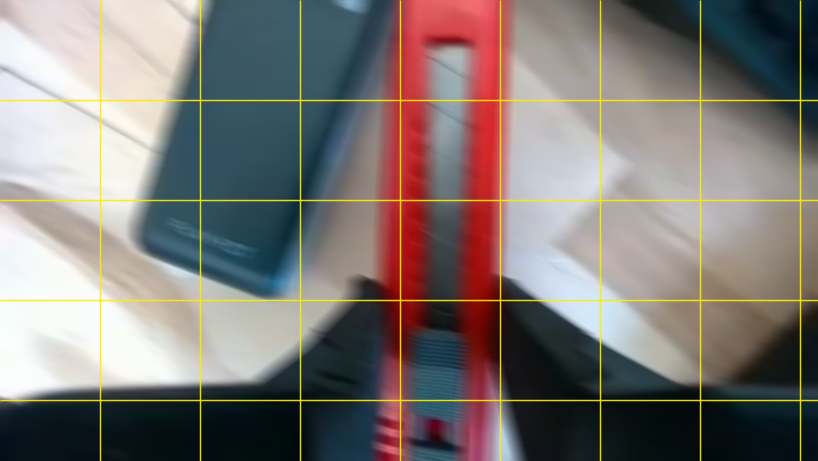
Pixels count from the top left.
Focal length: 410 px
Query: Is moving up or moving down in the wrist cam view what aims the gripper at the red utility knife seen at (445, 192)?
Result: up
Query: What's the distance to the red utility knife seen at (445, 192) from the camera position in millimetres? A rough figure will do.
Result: 105
